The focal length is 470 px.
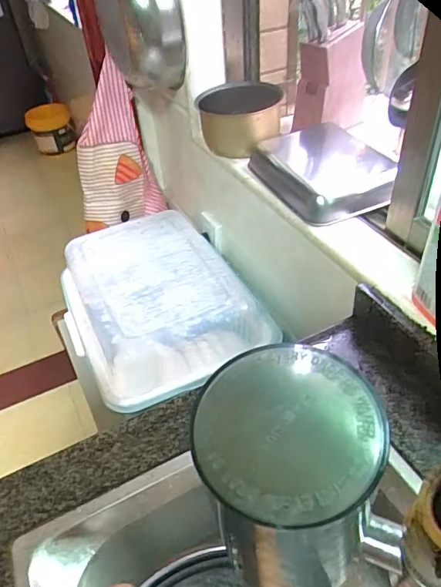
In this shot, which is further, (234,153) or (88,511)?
(234,153)

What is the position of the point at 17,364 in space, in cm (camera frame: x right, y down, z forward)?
(-74.5, 26.1, 170.8)

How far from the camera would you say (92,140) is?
1140 millimetres

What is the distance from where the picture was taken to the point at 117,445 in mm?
536

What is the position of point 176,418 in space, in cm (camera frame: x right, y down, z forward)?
(-5.2, 15.0, 55.6)

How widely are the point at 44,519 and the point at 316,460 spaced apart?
44.4 centimetres

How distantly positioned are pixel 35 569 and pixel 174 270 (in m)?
0.52

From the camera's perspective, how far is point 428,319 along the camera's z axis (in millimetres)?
567

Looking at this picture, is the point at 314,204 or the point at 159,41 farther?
the point at 159,41

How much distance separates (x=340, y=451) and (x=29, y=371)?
5.600ft

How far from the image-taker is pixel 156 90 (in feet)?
3.35

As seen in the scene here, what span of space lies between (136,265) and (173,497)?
0.47m

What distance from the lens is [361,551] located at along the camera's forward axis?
181 mm

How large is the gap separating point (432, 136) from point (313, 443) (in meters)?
0.56

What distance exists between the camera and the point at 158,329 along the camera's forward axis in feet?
2.46

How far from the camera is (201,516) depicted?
52.4 centimetres

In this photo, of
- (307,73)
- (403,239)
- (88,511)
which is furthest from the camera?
(307,73)

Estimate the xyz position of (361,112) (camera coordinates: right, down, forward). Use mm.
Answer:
(316, -407, 1045)

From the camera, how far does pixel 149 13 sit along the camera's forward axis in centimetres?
87.3

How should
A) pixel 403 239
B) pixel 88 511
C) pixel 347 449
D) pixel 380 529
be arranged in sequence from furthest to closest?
1. pixel 403 239
2. pixel 88 511
3. pixel 380 529
4. pixel 347 449

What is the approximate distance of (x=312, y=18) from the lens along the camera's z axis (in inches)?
32.23

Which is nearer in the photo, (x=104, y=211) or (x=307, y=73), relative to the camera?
(x=307, y=73)

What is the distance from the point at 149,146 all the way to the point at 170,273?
51.2cm
